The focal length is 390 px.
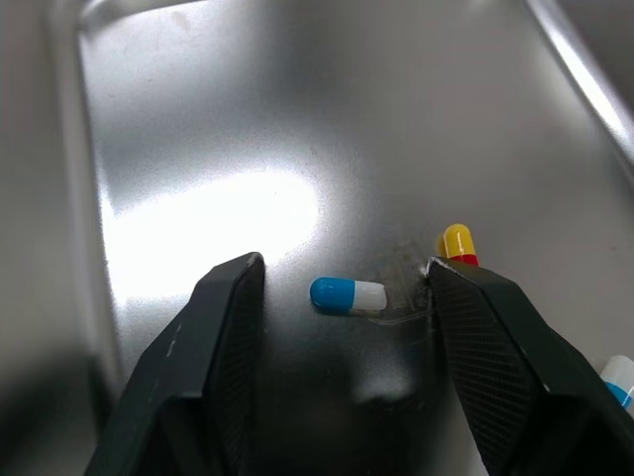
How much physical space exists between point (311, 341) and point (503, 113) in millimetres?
93

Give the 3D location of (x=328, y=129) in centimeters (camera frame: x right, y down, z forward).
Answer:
(0.3, -3.2, 11.4)

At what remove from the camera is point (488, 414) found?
0.232 feet

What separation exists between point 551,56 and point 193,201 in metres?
0.127

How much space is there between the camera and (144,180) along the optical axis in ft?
0.345

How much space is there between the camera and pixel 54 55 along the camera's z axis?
0.110m

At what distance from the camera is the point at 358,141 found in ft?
0.374

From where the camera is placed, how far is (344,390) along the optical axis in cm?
9.3

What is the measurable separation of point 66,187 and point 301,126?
6.5 cm

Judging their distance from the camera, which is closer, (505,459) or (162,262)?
(505,459)

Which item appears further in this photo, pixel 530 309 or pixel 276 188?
pixel 276 188

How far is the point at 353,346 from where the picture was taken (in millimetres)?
96

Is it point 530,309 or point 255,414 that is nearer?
point 530,309

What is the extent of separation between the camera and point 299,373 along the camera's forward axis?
0.307ft

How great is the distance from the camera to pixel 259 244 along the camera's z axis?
4.07 inches

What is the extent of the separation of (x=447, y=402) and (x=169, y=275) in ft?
0.248

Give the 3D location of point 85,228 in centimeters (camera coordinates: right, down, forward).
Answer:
(-5.9, -0.3, 9.7)

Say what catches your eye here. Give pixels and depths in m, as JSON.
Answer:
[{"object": "blue-white capsule", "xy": [348, 294], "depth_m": 0.095}, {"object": "red-yellow capsule", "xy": [456, 244], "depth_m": 0.103}]
